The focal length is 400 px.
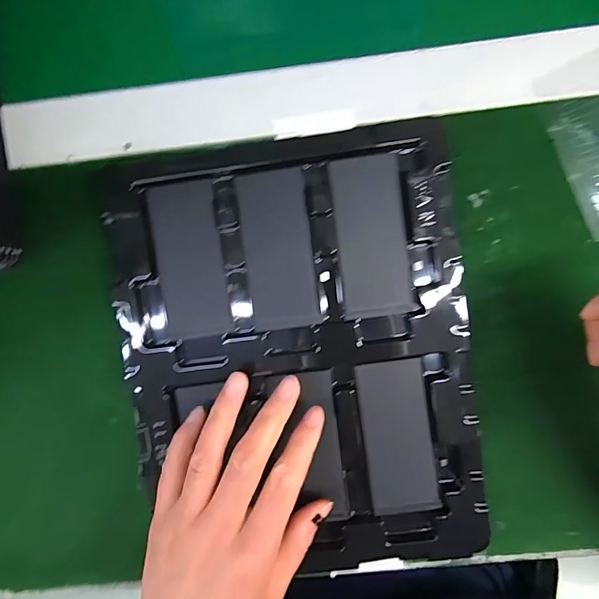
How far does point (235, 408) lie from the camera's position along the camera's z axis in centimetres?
23.0

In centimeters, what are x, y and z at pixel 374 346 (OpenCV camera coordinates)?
(4.8, 3.0, 25.8)

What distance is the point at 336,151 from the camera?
0.821 ft

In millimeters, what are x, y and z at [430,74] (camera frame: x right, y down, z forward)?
(82, -141, 250)

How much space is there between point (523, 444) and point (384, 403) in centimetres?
9.8

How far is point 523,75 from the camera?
0.246 metres

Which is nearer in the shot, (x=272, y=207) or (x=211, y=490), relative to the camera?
(x=211, y=490)

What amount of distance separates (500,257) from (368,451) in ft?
0.494

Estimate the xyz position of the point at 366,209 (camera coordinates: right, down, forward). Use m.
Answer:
(0.042, -0.056, 0.249)

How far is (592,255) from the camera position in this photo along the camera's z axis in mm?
250

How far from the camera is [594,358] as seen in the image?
208 millimetres

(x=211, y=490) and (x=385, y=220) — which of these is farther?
(x=385, y=220)

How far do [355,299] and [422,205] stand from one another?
0.231 feet

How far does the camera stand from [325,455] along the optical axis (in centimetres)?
26.4

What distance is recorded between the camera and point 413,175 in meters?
0.243

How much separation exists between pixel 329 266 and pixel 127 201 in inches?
5.31

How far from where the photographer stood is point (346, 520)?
0.862 ft

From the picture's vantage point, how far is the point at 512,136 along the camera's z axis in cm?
25.2

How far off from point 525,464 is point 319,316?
0.170 m

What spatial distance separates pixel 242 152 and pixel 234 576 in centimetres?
24.3
